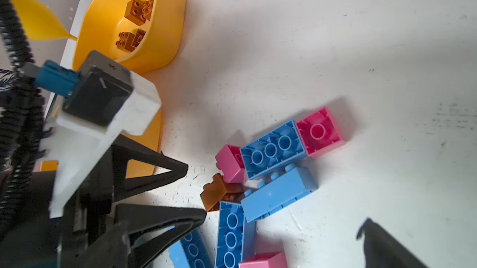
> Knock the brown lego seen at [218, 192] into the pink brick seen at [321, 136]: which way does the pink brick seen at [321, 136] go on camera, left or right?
right
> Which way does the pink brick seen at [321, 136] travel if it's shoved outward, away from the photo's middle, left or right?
right
